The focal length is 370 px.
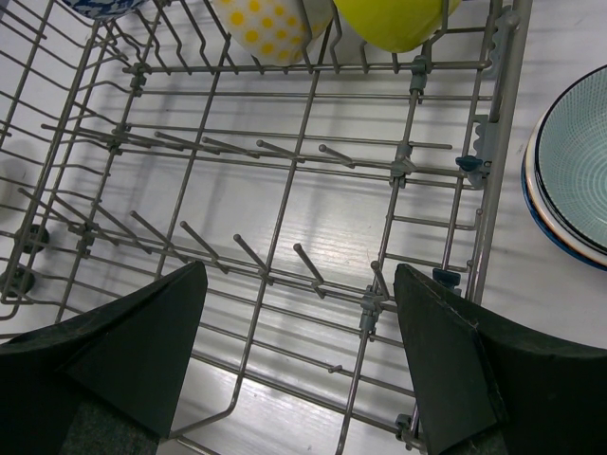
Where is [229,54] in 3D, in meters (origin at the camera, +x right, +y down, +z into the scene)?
(-0.086, -0.182, 0.394)

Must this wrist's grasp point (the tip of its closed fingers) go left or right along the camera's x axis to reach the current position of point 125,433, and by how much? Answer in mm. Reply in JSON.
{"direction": "left", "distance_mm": 39}

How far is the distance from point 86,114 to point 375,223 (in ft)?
1.33

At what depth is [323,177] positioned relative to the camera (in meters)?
0.33

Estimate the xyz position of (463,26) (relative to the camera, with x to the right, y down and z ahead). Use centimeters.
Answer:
(12.7, -16.6, 30.8)

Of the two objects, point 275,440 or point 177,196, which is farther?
point 177,196

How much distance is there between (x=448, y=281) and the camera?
0.17m

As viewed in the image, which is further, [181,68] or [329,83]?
[181,68]

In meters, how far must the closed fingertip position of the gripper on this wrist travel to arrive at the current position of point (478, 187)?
0.13

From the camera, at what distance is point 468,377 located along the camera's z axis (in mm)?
78

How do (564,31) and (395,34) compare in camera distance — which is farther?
(564,31)

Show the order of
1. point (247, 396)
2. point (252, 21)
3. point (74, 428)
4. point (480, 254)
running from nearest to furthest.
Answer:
point (74, 428) < point (480, 254) < point (252, 21) < point (247, 396)

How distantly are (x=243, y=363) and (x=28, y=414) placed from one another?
0.25 meters

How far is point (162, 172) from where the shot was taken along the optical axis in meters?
0.40

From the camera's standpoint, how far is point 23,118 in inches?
21.06

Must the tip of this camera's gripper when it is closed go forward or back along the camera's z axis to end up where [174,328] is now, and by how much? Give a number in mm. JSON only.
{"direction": "back", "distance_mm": 33}

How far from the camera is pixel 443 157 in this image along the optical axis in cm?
29.2

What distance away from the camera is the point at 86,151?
455mm

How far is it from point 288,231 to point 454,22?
8.93 inches

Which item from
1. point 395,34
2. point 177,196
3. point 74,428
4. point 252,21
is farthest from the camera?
point 177,196

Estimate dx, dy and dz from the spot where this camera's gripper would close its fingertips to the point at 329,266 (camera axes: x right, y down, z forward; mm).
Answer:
(21, 16, 158)

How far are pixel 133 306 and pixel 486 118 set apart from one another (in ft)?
0.69

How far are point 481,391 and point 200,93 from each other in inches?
15.50

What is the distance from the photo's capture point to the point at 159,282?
11.7 cm

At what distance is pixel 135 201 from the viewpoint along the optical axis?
0.40 meters

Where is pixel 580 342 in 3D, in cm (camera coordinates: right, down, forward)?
(17.4, 7.6, 23.7)

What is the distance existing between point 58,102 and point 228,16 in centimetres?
37.0
